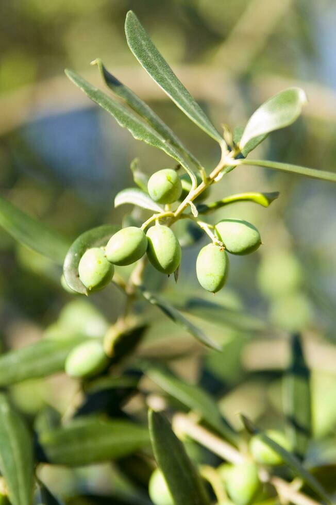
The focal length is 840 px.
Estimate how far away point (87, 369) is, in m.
0.432
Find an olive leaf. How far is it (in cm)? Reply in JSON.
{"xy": [165, 74], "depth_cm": 34.9}
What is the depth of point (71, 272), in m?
0.353
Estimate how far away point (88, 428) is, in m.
0.430
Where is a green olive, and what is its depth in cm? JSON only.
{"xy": [163, 249], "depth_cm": 33.7}
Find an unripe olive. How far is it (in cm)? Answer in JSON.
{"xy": [212, 267], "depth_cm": 34.3}
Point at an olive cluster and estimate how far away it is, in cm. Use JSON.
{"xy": [169, 242], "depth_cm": 33.8}
